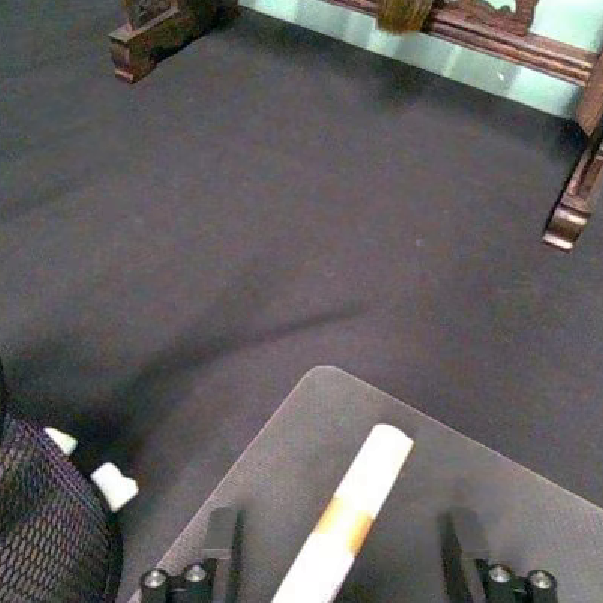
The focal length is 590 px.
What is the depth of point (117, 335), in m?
0.231
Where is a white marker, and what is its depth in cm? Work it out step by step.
Pixel: (314, 581)
Endpoints: (307, 540), (352, 565)
Apparent span = √((352 − 307)² + (565 − 540)²) = 51 px
Real span ≈ 1.5 cm
Distance = focal length × real span / apparent span = 590 × 1.5 / 51 = 17.4 cm
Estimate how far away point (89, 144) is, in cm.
29.9
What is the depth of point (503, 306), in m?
0.243
